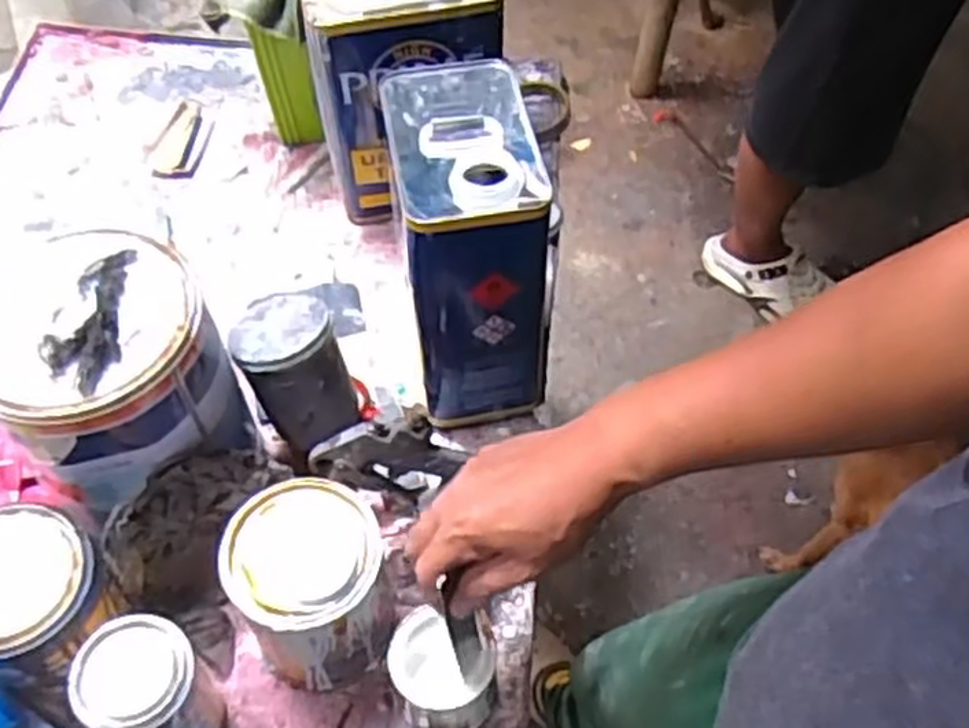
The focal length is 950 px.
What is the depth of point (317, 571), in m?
0.628
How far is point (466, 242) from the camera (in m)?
0.728
